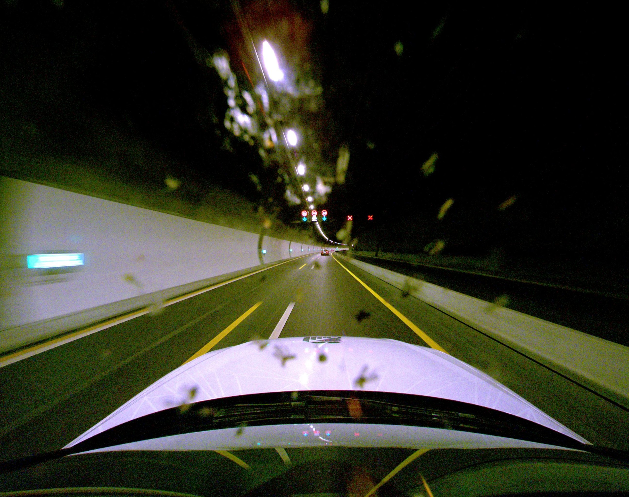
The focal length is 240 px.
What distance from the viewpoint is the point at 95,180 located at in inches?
250

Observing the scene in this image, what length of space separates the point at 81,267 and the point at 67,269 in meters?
0.41

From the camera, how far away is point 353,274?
13414 millimetres

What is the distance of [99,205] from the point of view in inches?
263

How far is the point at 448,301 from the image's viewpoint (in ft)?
17.2

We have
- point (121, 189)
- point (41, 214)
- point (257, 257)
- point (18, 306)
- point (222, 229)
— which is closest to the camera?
point (18, 306)

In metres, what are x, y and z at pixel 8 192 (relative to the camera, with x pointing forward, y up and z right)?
(4.78, 1.09, -6.30)

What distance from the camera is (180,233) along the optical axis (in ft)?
35.3

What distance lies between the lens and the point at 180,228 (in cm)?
1067

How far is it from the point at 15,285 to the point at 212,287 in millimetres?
5128

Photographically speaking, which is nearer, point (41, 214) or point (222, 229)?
point (41, 214)

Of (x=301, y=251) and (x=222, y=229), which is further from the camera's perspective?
(x=301, y=251)

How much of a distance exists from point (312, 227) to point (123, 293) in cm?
4858

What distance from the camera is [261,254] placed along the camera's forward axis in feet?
80.5

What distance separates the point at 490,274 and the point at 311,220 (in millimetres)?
22203

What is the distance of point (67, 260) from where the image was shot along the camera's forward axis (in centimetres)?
597

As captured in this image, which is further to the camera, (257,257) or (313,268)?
(257,257)

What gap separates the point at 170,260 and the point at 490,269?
16.9 m

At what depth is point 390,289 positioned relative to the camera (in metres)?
8.44

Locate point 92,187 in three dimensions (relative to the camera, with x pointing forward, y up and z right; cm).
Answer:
(633, 159, -609)

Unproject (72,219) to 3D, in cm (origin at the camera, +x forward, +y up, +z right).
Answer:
(608, 71, -637)

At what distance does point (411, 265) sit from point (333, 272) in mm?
8290

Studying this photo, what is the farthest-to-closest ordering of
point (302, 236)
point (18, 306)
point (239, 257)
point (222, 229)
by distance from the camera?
point (302, 236) > point (239, 257) > point (222, 229) > point (18, 306)
